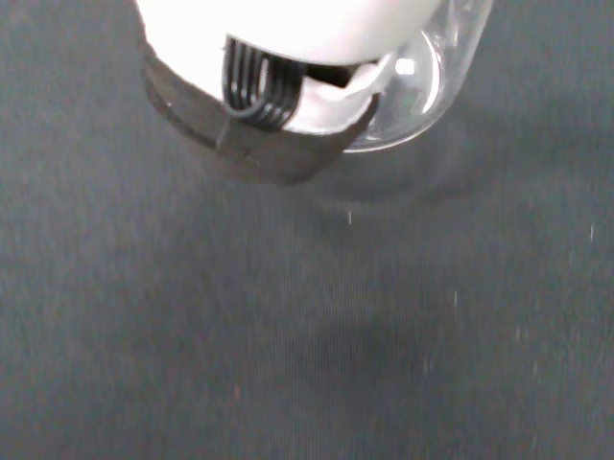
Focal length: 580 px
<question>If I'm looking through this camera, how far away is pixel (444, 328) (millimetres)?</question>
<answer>I'd say 133 millimetres.</answer>
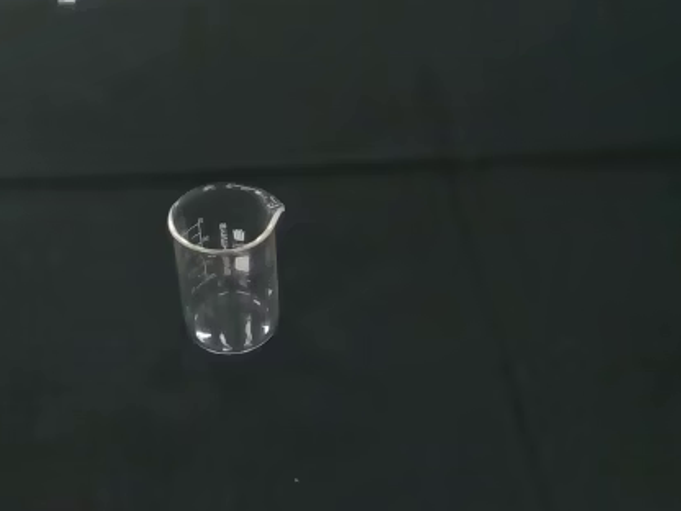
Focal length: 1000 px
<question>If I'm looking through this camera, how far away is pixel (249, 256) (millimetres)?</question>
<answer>I'd say 605 millimetres.</answer>
